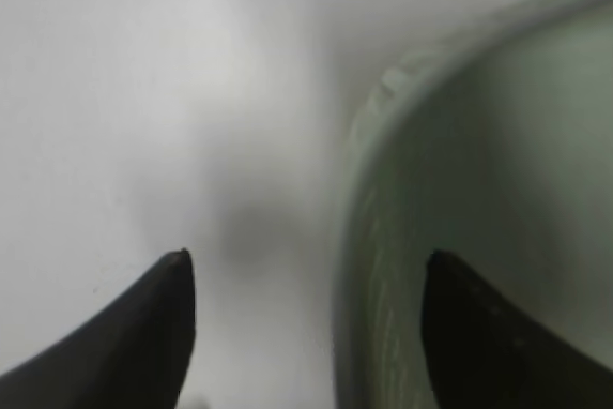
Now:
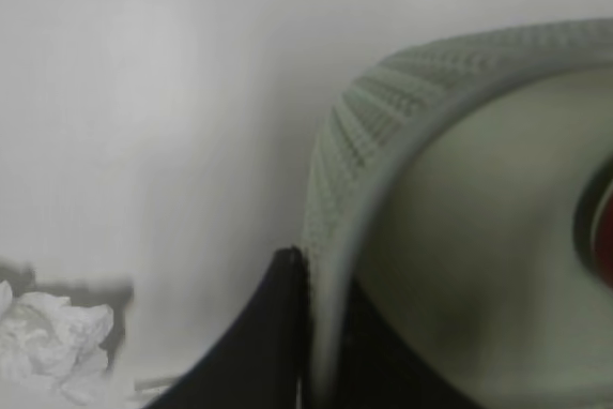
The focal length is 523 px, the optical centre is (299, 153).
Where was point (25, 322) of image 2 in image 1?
out of view
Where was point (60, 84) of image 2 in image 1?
[73, 185]
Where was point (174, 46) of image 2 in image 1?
[203, 108]
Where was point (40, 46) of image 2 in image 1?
[38, 144]
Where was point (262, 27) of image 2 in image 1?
[315, 57]
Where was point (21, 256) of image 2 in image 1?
hidden
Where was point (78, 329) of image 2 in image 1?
out of view
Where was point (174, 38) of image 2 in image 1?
[201, 97]
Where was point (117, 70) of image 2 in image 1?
[137, 154]
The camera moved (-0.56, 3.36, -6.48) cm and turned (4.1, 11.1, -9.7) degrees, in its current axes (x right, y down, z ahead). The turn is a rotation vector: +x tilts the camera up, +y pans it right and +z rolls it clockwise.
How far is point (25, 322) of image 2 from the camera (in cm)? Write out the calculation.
Same point in image 1: out of view, so can't triangulate
Depth: about 20.8 cm
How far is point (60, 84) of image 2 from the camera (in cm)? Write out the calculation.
Same point in image 1: (73, 185)
Lens distortion: small
Corrected for the turn = (73, 185) rotated by (-4.1, -11.1, 9.7) degrees = (-67, 176)
Parallax in x = -67 - 60 = -127 px
Pixels from centre = -67 - 299 = -366 px
Depth = (focal length * move right - pixels from centre * move ahead) / parallax = (523 * (-0.56) - (-366) * (-6.48)) / (-127) = (-292.88 - 2371.68) / (-127) = -2664.56 / (-127) = 21.0 cm
